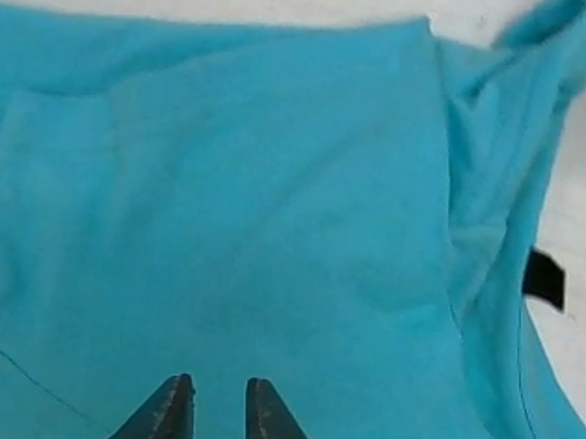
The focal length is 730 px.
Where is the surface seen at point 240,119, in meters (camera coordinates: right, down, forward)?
(-0.019, -0.034, 0.263)

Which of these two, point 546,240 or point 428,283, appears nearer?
point 428,283

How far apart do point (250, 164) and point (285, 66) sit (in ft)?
0.12

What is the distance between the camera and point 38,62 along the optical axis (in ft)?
0.85

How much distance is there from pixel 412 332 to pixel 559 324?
60 millimetres

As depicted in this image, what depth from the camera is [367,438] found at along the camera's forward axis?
0.846 feet

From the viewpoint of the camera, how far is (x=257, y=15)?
0.910 feet

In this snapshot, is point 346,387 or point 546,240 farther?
point 546,240

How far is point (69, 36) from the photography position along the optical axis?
262 mm

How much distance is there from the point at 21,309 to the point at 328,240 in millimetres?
111

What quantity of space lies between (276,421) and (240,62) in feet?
0.57

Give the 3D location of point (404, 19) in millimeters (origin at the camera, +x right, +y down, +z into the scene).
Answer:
(41, -72, 282)

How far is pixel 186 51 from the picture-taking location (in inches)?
10.50

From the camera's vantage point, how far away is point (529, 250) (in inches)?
10.17

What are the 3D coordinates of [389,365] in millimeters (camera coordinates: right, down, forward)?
(35, 53, 262)

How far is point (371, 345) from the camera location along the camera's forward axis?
26.2 cm

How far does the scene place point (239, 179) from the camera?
261 mm

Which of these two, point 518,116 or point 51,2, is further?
point 51,2

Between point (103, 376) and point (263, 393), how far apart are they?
137 millimetres

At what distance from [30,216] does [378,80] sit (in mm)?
131

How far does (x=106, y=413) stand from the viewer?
0.830 ft
